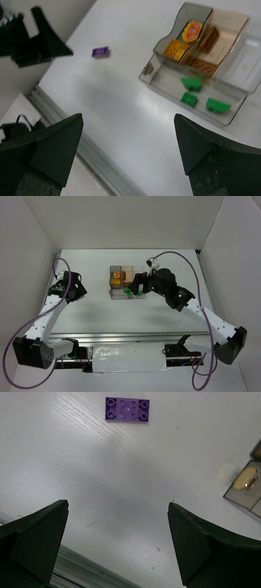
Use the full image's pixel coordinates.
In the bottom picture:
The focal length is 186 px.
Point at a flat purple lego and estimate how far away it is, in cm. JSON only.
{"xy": [127, 409], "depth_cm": 26.3}
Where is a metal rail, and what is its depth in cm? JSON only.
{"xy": [92, 577], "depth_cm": 34.7}
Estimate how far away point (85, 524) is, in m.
0.315
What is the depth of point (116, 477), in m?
0.302
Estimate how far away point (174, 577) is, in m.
0.351
